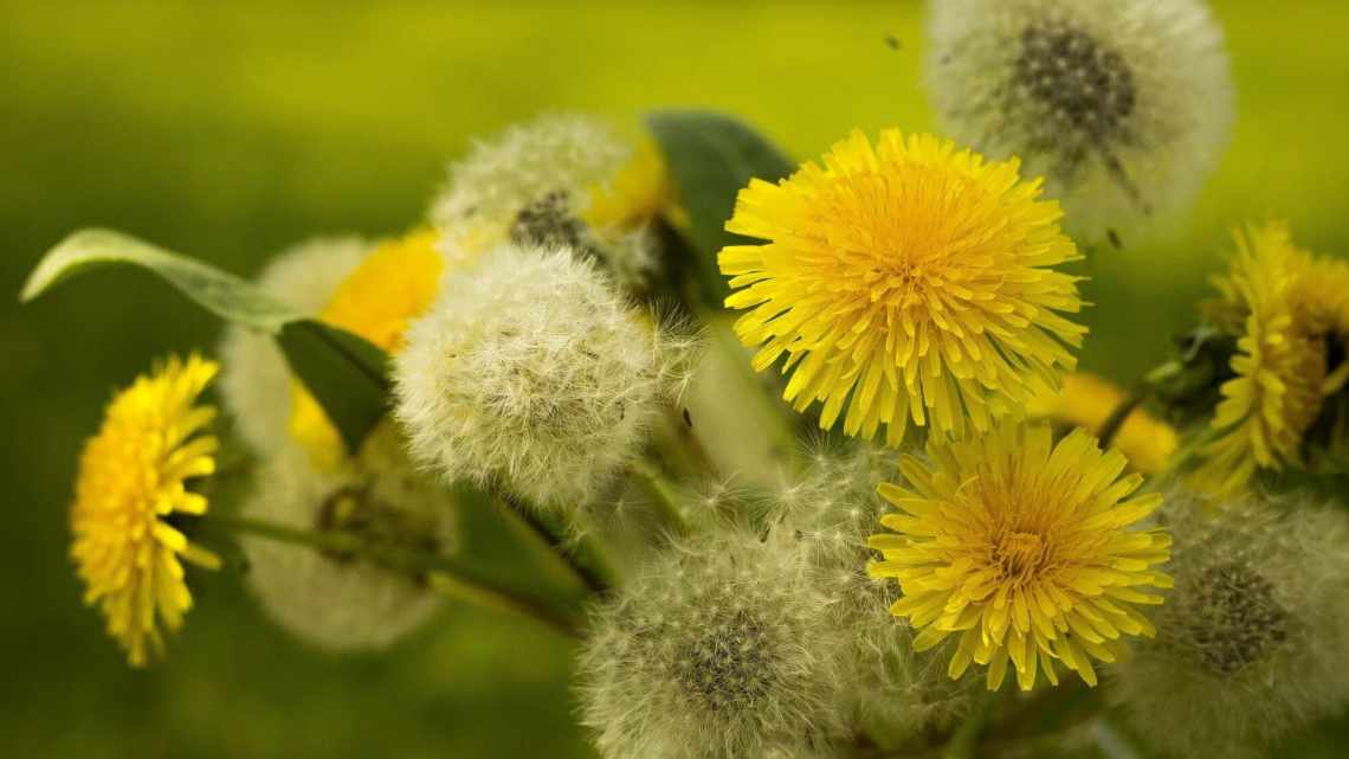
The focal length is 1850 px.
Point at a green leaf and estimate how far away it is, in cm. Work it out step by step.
Pixel: (251, 308)
Edge pixels: (68, 238), (386, 392)
Span in pixels = √((386 - 68)² + (392 - 238)²) = 353 px
Real span ≈ 4.6 cm
Distance = focal length · real span / span in pixels = 1850 · 4.6 / 353 = 24.1 cm
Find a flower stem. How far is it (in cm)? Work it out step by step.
Pixel: (405, 563)
Edge pixels: (213, 516), (575, 624)
Span in pixels = √((575 - 213)² + (624 - 516)²) = 378 px
Real span ≈ 5.2 cm
Distance = focal length · real span / span in pixels = 1850 · 5.2 / 378 = 25.4 cm
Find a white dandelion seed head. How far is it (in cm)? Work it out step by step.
Pixel: (864, 598)
Edge pixels: (815, 448), (915, 733)
Span in pixels = √((915 - 815)² + (733 - 448)²) = 302 px
Real span ≈ 3.5 cm
Distance = focal length · real span / span in pixels = 1850 · 3.5 / 302 = 21.4 cm
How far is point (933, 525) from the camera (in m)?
0.201
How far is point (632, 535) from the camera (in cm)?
23.0
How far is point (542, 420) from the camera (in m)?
0.210
